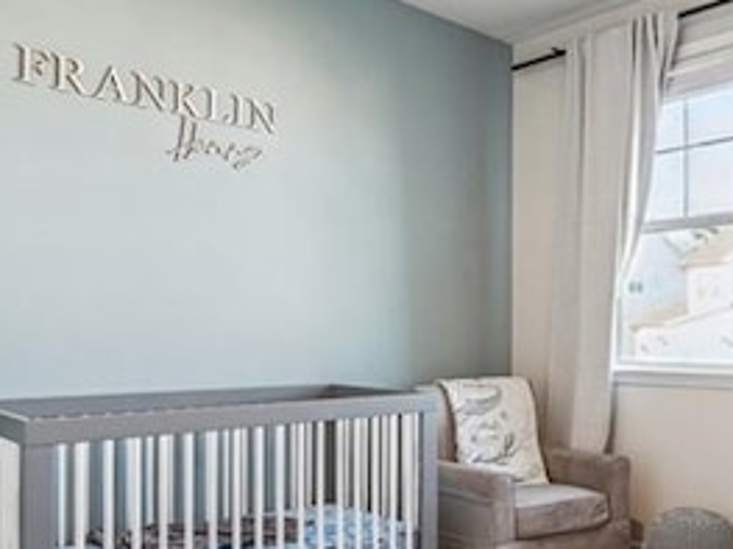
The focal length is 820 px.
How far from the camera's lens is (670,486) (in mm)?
3299

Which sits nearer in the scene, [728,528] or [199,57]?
[728,528]

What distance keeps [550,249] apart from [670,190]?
0.70 metres

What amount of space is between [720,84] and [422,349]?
1.76 m

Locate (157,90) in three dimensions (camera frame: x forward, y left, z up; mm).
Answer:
(3226, 694, 631)

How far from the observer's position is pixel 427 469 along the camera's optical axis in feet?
9.55

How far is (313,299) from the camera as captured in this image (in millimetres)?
3553

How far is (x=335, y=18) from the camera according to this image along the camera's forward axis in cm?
372

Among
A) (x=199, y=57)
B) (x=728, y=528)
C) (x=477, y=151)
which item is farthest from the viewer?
(x=477, y=151)

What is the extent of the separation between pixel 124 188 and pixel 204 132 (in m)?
0.38

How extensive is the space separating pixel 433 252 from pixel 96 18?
5.31 feet

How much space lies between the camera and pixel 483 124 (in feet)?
13.7

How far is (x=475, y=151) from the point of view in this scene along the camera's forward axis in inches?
163

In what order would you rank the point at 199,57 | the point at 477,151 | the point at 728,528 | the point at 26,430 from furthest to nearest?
the point at 477,151 → the point at 199,57 → the point at 728,528 → the point at 26,430

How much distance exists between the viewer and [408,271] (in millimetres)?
3841

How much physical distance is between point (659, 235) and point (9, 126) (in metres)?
2.48

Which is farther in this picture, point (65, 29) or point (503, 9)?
point (503, 9)

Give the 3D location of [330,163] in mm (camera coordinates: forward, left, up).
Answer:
(3647, 120, 457)

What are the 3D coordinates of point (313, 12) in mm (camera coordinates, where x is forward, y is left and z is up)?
(3655, 177, 1065)

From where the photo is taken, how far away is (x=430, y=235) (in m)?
3.94

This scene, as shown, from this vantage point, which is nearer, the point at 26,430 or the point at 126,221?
the point at 26,430

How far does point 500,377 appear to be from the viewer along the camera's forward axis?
157 inches

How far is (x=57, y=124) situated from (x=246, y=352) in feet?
3.27
